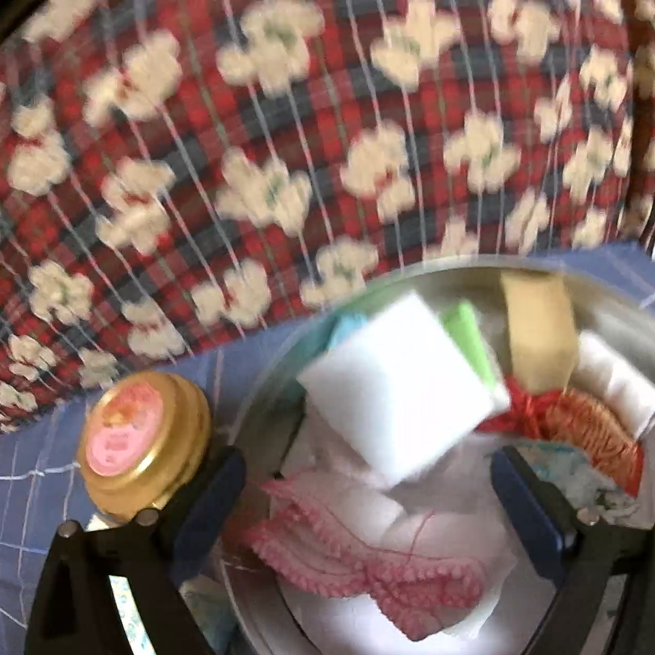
**Would the white sponge block at <397, 380> turn out narrow enough for fingers spreading to 4 cm?**
No

**In camera-relative terms, what left/right, up/down and forward/back movement carries the white sponge block at <397, 380> to the position of the pink crocheted cloth at <376, 565>?**
0.8 cm to the left / 6.9 cm down / 1.5 cm back

**Which direction, right or left, gets the orange-red embroidered pouch over to the gold-lidded jar?**
Left

**Is the pink crocheted cloth at <376, 565> a place that the gold-lidded jar reaches by moving closer to the camera or farther from the camera?**
Closer

**Does the pink crocheted cloth at <376, 565> need to move down or up in the image so that it reaches the tan sponge?**
Up

